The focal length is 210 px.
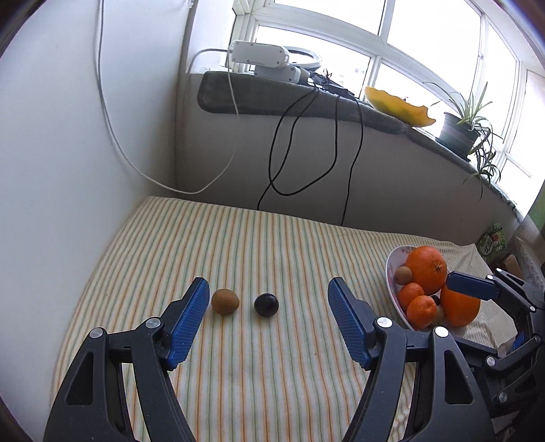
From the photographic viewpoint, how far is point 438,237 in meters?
0.573

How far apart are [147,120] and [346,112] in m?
0.348

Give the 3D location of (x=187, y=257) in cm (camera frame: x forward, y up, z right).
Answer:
(23.0, -4.2, -9.9)

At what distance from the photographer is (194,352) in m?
0.151

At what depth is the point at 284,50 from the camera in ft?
0.973

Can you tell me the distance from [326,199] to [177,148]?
0.345 meters

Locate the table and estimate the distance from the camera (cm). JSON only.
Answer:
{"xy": [273, 244], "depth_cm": 27.6}

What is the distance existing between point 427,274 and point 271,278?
20.5 centimetres

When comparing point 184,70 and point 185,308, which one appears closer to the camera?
point 185,308

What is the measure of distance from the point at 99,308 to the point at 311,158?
420 millimetres

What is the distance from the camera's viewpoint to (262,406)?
12.3 cm

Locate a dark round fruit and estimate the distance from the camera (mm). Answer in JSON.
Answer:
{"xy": [266, 305], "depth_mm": 190}

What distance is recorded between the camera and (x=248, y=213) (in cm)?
31.3

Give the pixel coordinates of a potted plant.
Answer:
[459, 131]

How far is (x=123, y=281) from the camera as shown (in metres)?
0.181

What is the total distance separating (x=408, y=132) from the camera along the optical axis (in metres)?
0.365

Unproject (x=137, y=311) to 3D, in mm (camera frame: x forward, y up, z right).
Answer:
(162, -88, -132)

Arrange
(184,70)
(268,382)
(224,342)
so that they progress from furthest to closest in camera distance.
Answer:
(184,70) → (224,342) → (268,382)

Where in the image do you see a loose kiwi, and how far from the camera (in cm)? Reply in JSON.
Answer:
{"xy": [225, 301], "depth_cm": 18.0}

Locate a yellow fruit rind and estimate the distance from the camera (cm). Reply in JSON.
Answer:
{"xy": [398, 107], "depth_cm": 35.8}

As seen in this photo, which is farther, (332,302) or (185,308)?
(332,302)

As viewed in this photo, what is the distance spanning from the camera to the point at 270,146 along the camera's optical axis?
389 mm
